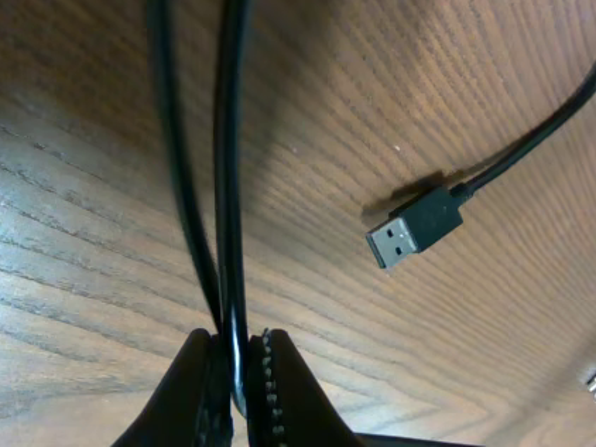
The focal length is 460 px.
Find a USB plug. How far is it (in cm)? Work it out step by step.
Pixel: (427, 218)
Endpoints: (372, 251), (466, 196)
Size in the image = √((466 − 372)² + (251 − 196)²) = 109 px
True size ≈ 3.7 cm
Depth = focal length × true size ÷ size in the image = 460 × 3.7 ÷ 109 = 15.6 cm
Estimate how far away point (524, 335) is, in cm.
28.7
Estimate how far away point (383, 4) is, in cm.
10.5
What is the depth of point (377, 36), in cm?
10.9
